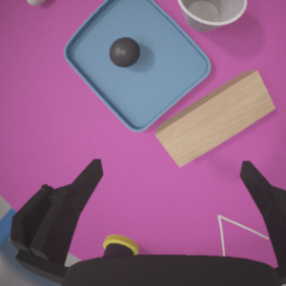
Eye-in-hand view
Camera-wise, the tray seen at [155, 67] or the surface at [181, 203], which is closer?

tray seen at [155, 67]

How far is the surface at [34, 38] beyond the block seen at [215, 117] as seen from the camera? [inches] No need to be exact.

2

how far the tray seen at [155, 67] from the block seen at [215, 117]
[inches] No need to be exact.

4

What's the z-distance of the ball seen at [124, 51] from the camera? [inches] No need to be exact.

8

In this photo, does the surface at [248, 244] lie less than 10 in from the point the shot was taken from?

no

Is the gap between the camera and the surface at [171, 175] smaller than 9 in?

no

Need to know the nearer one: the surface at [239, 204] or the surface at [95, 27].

surface at [95, 27]

